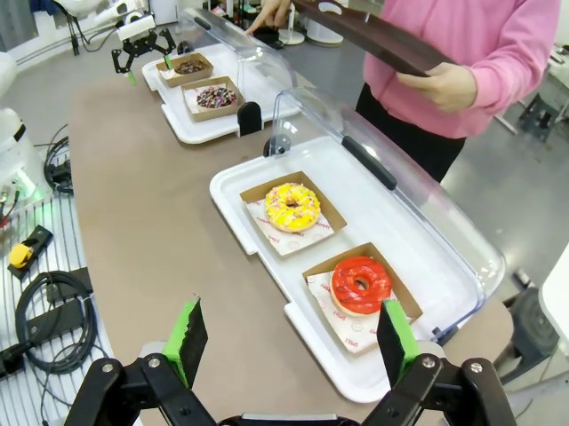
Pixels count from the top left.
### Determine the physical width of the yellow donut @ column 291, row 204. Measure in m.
0.088

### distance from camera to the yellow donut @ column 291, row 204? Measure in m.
0.542

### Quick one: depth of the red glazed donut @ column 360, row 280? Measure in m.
0.461

